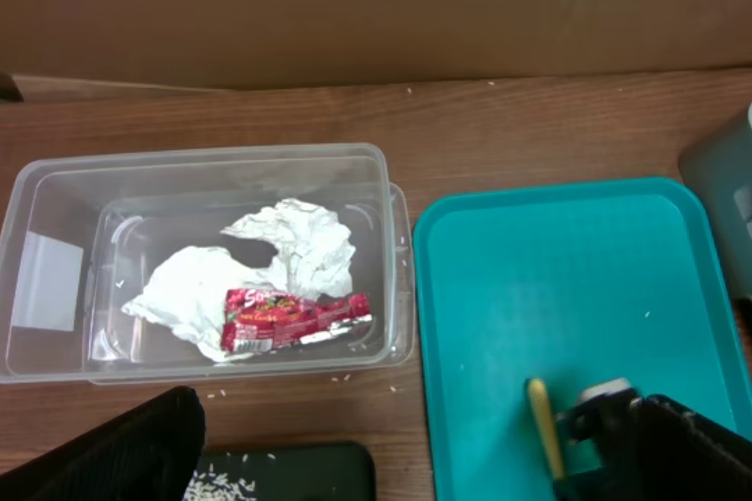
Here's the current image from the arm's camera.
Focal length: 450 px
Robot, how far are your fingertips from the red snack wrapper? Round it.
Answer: around 35 centimeters
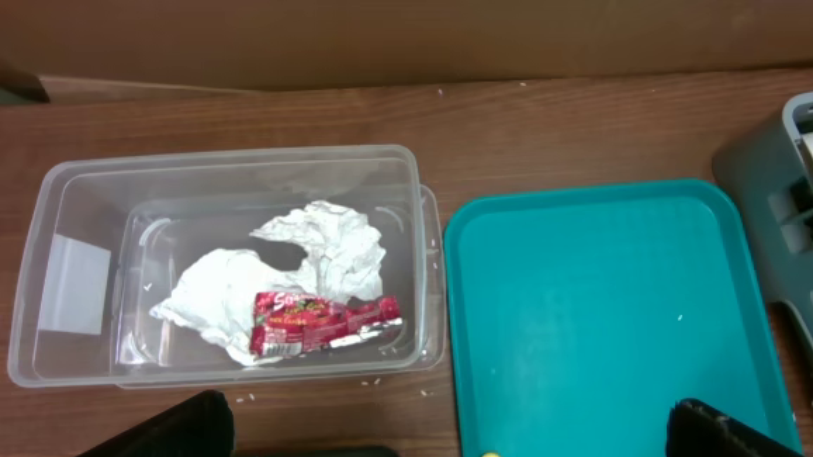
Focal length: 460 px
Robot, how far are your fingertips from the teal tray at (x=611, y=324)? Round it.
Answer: around 39 centimeters
